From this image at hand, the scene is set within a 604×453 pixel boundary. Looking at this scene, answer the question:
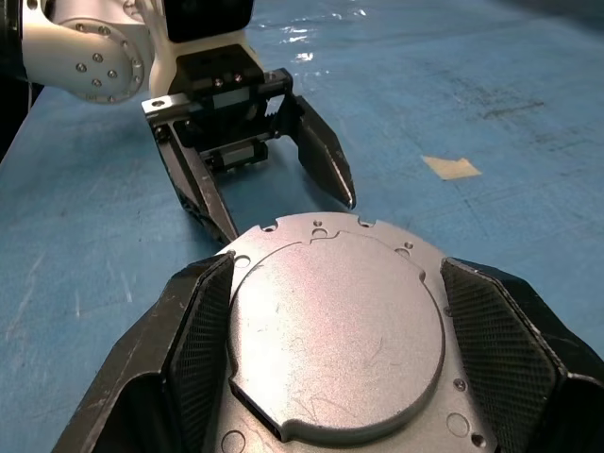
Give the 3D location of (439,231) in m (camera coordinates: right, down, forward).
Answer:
(0.069, 0.001, 0.179)

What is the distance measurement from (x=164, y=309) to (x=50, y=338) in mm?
109

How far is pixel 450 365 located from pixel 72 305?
0.493 feet

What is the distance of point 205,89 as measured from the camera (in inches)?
6.84

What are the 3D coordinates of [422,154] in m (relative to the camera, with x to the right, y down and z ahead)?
(0.076, -0.046, 0.222)

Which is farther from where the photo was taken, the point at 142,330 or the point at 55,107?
the point at 55,107

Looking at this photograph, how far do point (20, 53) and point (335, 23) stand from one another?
0.31 metres

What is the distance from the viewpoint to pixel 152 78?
0.633 feet

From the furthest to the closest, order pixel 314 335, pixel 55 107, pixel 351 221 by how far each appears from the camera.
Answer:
pixel 55 107 > pixel 351 221 > pixel 314 335

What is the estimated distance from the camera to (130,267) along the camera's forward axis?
17.0cm

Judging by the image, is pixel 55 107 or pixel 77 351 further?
pixel 55 107

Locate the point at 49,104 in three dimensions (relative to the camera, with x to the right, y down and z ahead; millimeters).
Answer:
(-200, -102, 297)

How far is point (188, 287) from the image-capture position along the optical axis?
79 mm

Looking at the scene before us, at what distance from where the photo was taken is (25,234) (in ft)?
0.63

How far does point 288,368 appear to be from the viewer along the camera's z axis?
8.1cm

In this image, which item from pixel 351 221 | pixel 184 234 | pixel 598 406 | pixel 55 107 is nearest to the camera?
pixel 598 406

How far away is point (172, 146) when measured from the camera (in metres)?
0.17

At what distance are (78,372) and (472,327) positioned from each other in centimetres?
13.5

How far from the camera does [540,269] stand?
0.523 ft

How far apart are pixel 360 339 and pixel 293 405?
0.87 inches

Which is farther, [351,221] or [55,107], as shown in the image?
[55,107]

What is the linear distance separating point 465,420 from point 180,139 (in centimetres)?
16.0

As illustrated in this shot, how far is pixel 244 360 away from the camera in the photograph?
8.3 cm
